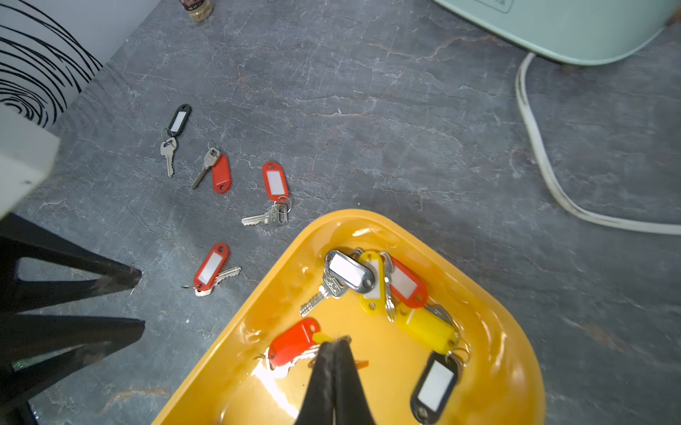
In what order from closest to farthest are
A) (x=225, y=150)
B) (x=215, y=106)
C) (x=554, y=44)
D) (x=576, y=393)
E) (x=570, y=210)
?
(x=576, y=393), (x=570, y=210), (x=554, y=44), (x=225, y=150), (x=215, y=106)

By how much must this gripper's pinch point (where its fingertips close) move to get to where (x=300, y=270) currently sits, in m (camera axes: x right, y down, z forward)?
(-0.027, -0.005, 0.100)

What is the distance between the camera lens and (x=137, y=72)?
1.233ft

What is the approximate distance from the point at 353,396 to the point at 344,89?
0.928 feet

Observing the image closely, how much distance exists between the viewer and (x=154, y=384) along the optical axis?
0.757 feet

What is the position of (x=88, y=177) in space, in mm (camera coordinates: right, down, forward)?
(-341, -43, 331)

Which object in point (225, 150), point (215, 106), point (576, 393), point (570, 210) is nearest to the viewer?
point (576, 393)

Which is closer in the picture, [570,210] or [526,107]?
[570,210]

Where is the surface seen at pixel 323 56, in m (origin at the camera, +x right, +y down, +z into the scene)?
(-0.013, -0.184, 0.302)

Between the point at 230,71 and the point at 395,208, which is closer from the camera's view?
the point at 395,208

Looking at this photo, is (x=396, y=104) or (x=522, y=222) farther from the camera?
(x=396, y=104)

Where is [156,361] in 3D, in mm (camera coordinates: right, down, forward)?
(-177, 140, 237)

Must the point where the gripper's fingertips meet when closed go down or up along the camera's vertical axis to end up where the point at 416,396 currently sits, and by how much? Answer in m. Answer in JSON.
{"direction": "down", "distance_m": 0.081}

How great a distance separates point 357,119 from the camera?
0.873 ft

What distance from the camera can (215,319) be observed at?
0.775 feet

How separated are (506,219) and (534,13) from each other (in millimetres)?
170

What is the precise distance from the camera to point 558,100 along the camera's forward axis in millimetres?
225

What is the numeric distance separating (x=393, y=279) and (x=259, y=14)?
1.289ft

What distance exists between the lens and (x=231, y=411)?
0.678ft

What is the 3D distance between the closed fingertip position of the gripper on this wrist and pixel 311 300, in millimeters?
126

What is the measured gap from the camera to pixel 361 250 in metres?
0.216

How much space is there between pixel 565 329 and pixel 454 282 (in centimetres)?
10.8

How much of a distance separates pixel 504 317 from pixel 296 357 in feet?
0.526

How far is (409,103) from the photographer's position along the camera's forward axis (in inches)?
10.14

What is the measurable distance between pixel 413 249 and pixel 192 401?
18.8cm

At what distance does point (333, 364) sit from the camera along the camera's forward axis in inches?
3.07

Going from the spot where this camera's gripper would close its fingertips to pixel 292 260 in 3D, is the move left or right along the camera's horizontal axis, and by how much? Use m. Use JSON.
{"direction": "left", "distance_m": 0.031}
